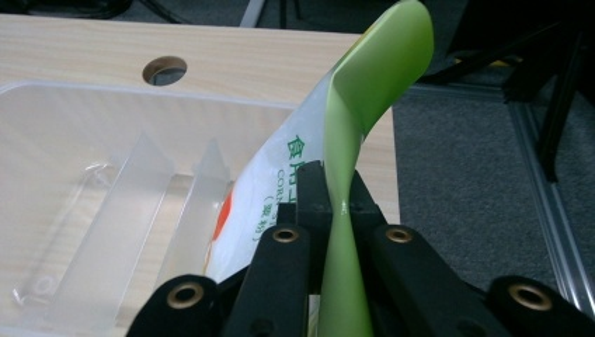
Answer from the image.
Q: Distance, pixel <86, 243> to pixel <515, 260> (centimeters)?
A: 105.4 centimeters
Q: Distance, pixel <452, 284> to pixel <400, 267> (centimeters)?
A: 0.9 centimeters
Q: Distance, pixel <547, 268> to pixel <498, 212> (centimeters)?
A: 19.0 centimeters
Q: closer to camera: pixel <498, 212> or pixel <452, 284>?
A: pixel <452, 284>
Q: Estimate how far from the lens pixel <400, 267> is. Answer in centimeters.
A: 6.0 centimeters
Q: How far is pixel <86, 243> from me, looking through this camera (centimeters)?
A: 17.8 centimeters
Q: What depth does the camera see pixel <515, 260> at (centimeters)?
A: 87.6 centimeters
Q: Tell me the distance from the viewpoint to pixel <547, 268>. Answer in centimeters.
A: 86.2 centimeters
